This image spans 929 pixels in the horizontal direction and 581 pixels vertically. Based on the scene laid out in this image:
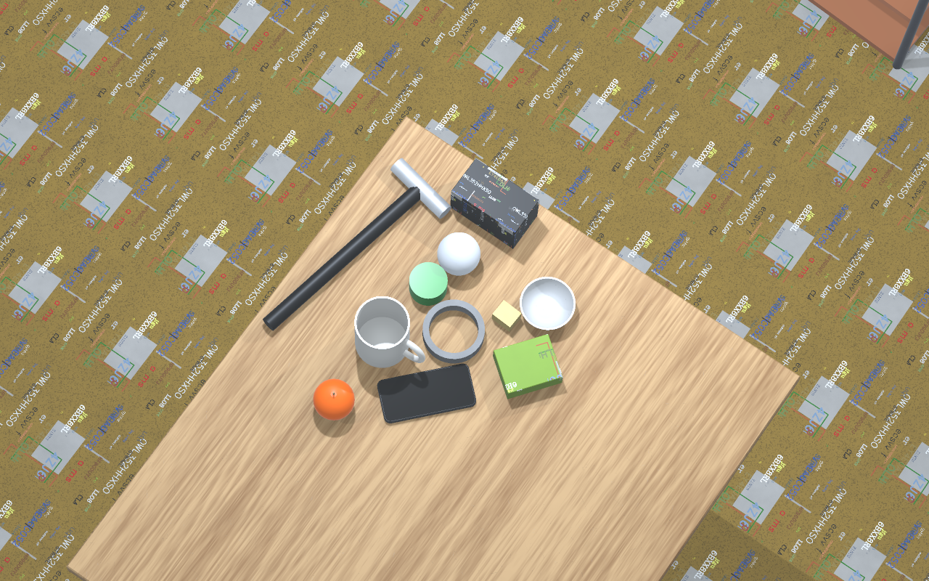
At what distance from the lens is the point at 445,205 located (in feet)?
15.920

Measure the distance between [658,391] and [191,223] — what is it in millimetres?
1168

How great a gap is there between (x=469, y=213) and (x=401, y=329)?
21.0 cm

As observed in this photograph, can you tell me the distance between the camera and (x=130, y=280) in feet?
18.295

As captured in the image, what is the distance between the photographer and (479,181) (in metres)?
4.812

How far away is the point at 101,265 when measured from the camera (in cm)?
558.4

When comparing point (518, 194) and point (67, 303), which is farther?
point (67, 303)

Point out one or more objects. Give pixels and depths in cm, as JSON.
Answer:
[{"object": "cylinder", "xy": [428, 283], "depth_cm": 480.1}, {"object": "bowl", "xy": [547, 303], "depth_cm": 482.9}]

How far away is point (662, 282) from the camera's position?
220.50 inches

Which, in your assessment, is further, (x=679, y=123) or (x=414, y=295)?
(x=679, y=123)

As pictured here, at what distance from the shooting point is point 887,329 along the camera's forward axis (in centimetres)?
558.5

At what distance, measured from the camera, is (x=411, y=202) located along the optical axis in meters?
4.855

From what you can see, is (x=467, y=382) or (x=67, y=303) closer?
(x=467, y=382)

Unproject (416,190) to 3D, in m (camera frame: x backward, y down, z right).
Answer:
(-4.858, -0.155, -0.075)

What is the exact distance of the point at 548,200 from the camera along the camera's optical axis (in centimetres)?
564.3

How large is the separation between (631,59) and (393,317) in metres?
1.115

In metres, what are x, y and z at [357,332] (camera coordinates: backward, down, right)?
(-4.707, 0.064, -0.161)

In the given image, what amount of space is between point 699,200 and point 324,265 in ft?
3.464
